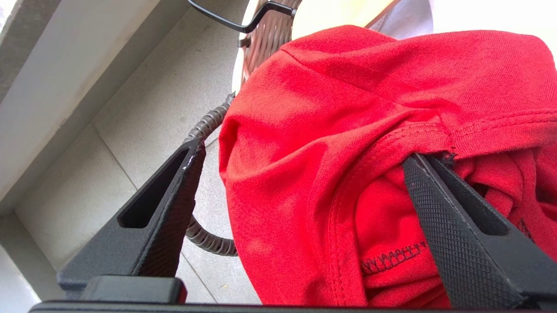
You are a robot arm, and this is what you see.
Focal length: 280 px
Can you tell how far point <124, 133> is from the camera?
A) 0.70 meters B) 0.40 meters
A
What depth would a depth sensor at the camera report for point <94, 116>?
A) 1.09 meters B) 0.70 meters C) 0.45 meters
B
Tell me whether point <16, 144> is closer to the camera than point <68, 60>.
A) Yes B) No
B
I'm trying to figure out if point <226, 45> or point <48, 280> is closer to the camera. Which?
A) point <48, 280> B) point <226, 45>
B
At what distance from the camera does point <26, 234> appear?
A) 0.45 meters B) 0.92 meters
B
